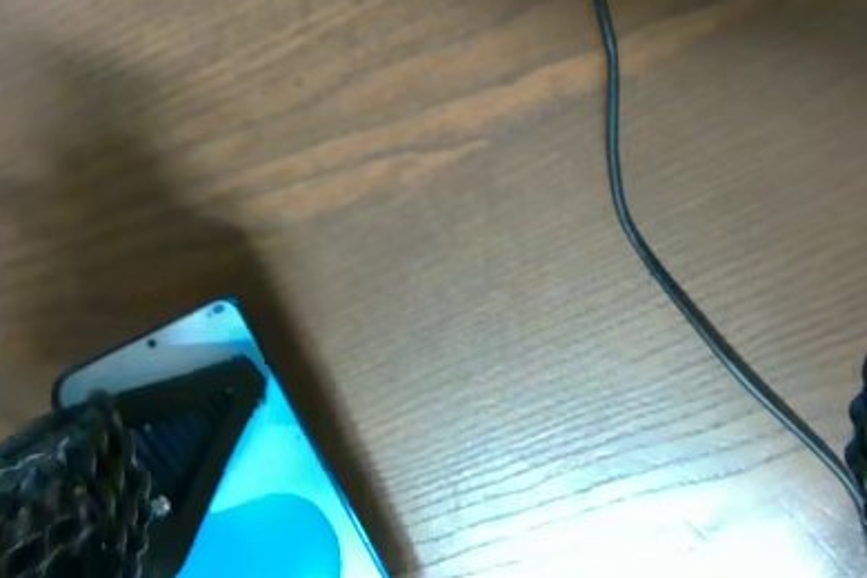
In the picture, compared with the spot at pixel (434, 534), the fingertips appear higher.
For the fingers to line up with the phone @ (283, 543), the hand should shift 8.2 centimetres left.
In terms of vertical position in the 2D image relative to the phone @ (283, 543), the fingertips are further up.
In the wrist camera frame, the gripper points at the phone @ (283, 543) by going down.
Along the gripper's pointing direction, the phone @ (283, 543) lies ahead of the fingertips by 14.8 centimetres.
